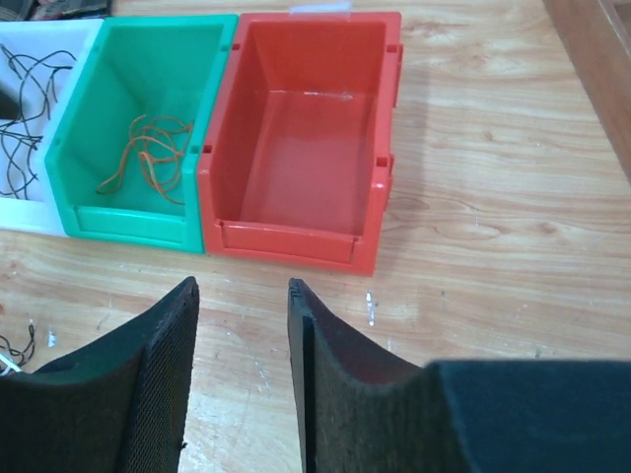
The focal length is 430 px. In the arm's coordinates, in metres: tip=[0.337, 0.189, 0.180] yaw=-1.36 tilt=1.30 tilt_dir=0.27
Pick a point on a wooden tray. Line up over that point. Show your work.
Wooden tray: pixel (620, 34)
Spot straight below the gripper: (303, 358)
Offset right in the picture: about 0.231 m
Offset up in the picture: about 0.200 m
Picture right, in the arm's axes = (cos(yaw), sin(yaw)) = (cos(-1.36), sin(-1.36)) = (0.209, -0.978)
Picture up, in the arm's axes = (-sin(yaw), cos(yaw)) = (0.978, 0.209)
Move = offset right * picture right + offset up * picture up = 0.231 * (0.209, -0.978) + 0.200 * (0.978, 0.209) = (0.244, -0.184) m
Goal = tip + move = (0.337, 0.189) + (0.244, -0.184) = (0.581, 0.005) m
Distance to move = sqrt(0.244^2 + (-0.184)^2) = 0.306 m
Lined up to begin with (within 0.02 m)? 0.306 >= 0.02, so no
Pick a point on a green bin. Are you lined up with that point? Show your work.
Green bin: pixel (153, 69)
Spot straight below the gripper: (303, 358)
Offset right in the picture: about -0.123 m
Offset up in the picture: about 0.252 m
Picture right, in the arm's axes = (cos(yaw), sin(yaw)) = (cos(-1.36), sin(-1.36)) = (0.209, -0.978)
Picture up, in the arm's axes = (-sin(yaw), cos(yaw)) = (0.978, 0.209)
Move = offset right * picture right + offset up * picture up = -0.123 * (0.209, -0.978) + 0.252 * (0.978, 0.209) = (0.221, 0.173) m
Goal = tip + move = (0.337, 0.189) + (0.221, 0.173) = (0.558, 0.362) m
Distance to move = sqrt(0.221^2 + 0.173^2) = 0.281 m
Lined up (within 0.02 m)? 0.281 >= 0.02, so no
